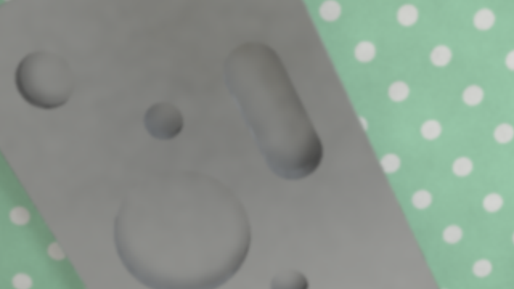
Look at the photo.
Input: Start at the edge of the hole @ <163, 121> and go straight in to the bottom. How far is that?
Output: 0.7cm
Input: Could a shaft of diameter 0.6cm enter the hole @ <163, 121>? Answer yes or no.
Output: yes
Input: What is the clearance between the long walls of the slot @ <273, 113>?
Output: 1.5cm
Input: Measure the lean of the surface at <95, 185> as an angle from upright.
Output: 90°
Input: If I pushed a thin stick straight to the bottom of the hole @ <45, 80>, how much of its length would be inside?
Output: 0.4cm
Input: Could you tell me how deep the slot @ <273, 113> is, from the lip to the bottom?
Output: 0.8cm
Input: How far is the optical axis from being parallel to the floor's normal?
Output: 16°
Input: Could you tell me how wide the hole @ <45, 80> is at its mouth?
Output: 1.4cm
